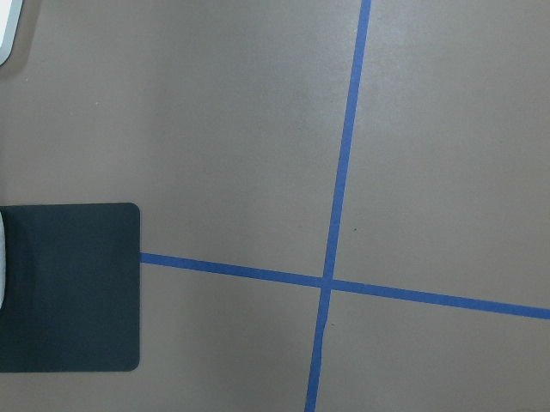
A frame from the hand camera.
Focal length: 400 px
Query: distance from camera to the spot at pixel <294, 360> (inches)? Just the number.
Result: 15.3
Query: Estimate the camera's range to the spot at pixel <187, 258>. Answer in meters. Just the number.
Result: 0.397
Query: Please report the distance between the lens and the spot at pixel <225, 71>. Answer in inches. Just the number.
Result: 16.2
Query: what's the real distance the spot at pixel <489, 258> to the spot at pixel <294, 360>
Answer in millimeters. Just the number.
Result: 219
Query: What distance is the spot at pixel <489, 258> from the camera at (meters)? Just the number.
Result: 0.396
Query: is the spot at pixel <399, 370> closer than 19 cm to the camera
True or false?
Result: false
